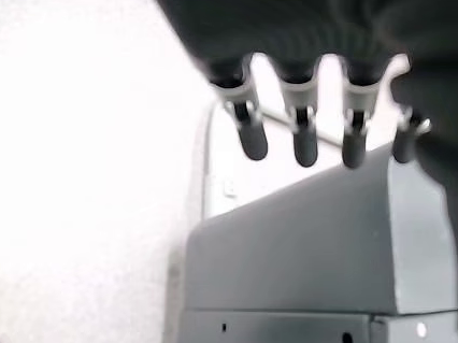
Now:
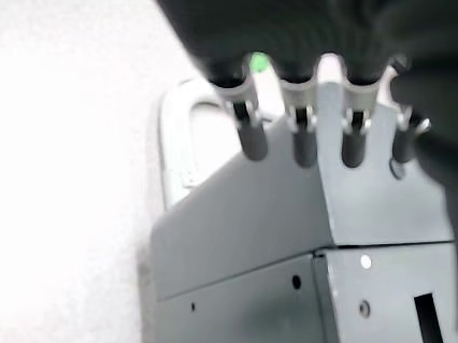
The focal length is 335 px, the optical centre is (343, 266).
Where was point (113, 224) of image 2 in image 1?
[151, 222]
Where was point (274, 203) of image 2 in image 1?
[333, 251]
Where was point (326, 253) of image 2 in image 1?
[387, 321]
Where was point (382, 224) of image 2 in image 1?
[439, 289]
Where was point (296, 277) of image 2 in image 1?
[347, 335]
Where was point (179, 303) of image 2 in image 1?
[209, 319]
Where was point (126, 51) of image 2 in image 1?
hidden
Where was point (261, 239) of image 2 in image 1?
[313, 283]
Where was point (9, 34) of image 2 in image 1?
[76, 20]
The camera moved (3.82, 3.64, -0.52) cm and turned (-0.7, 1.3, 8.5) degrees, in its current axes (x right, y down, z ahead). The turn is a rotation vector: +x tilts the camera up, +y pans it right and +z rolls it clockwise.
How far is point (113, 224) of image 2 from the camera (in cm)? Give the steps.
Match in image 1: (151, 222)
Lens distortion: small
Without the rotation = (151, 222) rotated by (0.7, -1.3, -8.5) degrees = (136, 247)
Disparity in x = 136 - 113 = 23 px
Pixels from centre = 136 - 343 = -207 px
Depth = (focal length * move right - pixels from centre * move ahead) / disparity = (335 * 3.82 - (-207) * (-0.52)) / 23 = (1279.7 - 107.64) / 23 = 1172.06 / 23 = 51.0 cm
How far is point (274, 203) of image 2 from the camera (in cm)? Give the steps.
Match in image 1: (333, 251)
Lens distortion: small
Without the rotation = (333, 251) rotated by (0.7, -1.3, -8.5) degrees = (323, 249)
Disparity in x = 323 - 274 = 49 px
Pixels from centre = 323 - 343 = -20 px
Depth = (focal length * move right - pixels from centre * move ahead) / disparity = (335 * 3.82 - (-20) * (-0.52)) / 49 = (1279.7 - 10.4) / 49 = 1269.3 / 49 = 25.9 cm
